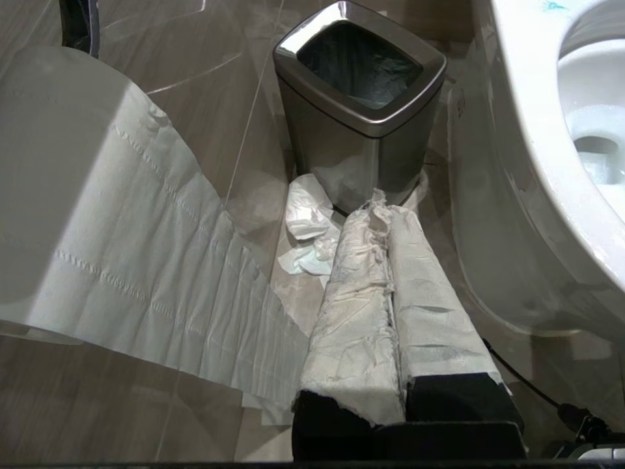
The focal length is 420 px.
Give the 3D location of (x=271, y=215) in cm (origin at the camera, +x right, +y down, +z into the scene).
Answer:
(-7.2, -3.3, 76.8)

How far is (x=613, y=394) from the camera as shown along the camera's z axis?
2.186ft

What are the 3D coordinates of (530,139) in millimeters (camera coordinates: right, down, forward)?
(204, -89, 383)

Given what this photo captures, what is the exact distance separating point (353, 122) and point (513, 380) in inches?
19.77

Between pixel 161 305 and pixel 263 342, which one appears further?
pixel 263 342

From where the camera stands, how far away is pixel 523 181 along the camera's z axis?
402 millimetres

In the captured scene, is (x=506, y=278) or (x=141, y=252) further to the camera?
(x=506, y=278)

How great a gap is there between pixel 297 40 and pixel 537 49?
34.2cm

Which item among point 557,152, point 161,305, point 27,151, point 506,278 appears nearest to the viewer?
point 27,151

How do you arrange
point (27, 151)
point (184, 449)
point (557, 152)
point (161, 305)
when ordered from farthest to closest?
point (184, 449)
point (557, 152)
point (161, 305)
point (27, 151)

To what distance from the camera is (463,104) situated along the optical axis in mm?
817

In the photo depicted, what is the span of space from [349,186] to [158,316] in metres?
0.558

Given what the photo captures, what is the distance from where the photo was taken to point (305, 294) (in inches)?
30.87

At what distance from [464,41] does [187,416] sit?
1.007 metres

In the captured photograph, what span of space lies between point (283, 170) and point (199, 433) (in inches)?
19.00

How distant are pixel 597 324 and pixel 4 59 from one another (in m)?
0.507

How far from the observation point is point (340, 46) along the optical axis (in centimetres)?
68.5

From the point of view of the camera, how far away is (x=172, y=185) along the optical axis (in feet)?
0.709

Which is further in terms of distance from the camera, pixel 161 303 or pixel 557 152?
pixel 557 152

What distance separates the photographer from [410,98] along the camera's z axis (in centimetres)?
56.6

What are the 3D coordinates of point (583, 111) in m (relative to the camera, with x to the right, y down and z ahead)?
(0.373, -0.169, 0.556)

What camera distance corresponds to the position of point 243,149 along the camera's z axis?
59.7 cm

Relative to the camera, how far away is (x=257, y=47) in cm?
60.4
